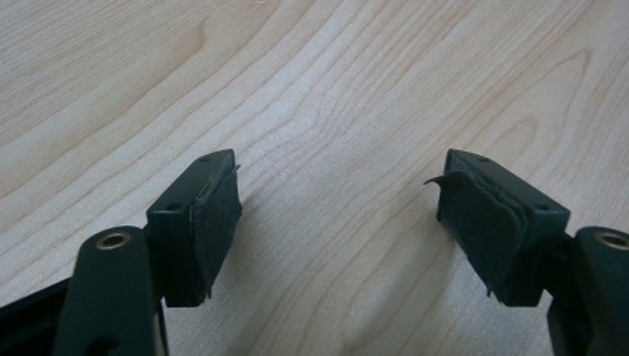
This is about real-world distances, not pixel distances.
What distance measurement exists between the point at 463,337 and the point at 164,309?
0.085 m

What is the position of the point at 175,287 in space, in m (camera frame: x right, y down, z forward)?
(-0.029, 0.023, 0.068)

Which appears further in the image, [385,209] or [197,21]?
[197,21]

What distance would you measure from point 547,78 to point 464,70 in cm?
3.4

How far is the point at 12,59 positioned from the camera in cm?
13.8

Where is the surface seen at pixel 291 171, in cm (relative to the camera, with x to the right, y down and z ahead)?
(-0.8, -0.2, 11.5)

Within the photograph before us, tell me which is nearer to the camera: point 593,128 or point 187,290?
point 187,290

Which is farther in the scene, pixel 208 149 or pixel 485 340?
pixel 208 149

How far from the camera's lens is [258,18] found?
0.150 meters

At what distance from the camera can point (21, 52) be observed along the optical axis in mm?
140

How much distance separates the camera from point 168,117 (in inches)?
4.93

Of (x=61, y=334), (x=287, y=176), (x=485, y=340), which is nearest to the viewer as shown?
(x=61, y=334)

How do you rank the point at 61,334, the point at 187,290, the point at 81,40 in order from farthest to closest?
the point at 81,40, the point at 187,290, the point at 61,334

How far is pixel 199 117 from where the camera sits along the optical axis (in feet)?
0.411

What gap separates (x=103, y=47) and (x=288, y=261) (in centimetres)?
12.4

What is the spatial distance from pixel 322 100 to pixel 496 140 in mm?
67

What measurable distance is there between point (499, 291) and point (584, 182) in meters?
0.068

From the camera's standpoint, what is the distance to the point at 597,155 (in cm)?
11.7

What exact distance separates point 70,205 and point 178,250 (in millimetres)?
70

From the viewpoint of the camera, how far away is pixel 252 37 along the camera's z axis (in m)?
0.145

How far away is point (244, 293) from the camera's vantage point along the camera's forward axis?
3.79 inches

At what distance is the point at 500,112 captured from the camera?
126 millimetres

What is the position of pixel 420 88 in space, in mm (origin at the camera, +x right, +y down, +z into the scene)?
(43, -36, 132)
